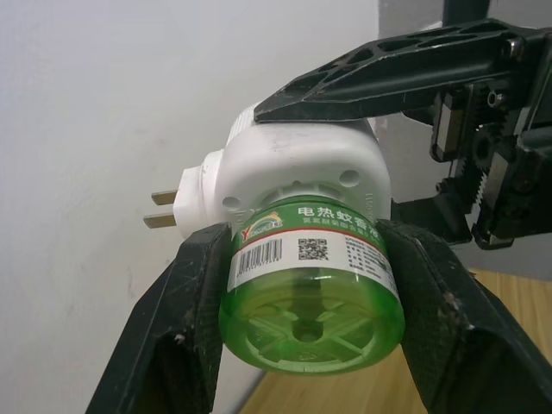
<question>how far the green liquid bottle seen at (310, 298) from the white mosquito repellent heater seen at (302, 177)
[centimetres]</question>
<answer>3.5 centimetres</answer>
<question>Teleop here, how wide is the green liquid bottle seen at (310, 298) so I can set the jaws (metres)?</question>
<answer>0.037 metres</answer>
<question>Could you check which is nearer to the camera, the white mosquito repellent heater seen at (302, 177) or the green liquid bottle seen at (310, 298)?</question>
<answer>the green liquid bottle</answer>
